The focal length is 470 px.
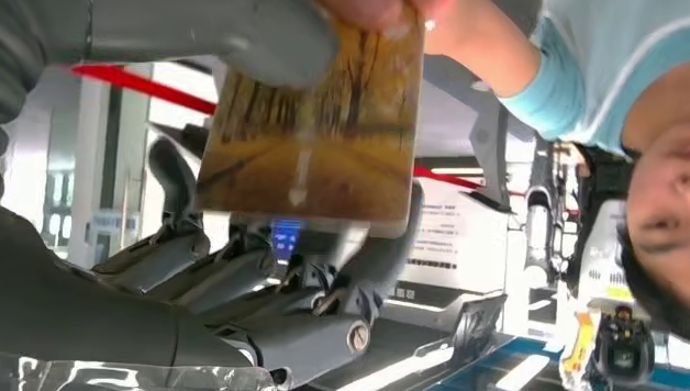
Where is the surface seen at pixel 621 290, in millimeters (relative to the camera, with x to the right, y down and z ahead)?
(834, 288, 1456)

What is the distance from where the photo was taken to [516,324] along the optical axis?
5.29m

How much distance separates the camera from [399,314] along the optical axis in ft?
20.16

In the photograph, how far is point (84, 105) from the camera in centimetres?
336.1

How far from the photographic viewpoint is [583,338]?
1.53 m

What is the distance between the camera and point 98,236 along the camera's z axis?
3.24 metres

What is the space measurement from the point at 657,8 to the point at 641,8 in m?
0.02

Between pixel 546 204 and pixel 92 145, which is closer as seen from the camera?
pixel 546 204

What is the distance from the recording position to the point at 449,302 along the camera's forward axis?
232.13 inches

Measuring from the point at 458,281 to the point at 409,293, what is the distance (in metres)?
0.69

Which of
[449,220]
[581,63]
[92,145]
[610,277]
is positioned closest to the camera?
[581,63]

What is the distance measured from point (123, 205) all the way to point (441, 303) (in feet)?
13.49

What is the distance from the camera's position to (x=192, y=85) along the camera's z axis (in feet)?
10.34

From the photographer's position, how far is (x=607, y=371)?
5.216 ft

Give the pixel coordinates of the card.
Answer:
(312,135)

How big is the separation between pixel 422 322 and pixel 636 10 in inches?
225.09

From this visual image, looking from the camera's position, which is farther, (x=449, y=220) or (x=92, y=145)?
(x=449, y=220)

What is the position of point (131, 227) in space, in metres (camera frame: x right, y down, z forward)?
(-1.402, 0.213, 3.037)
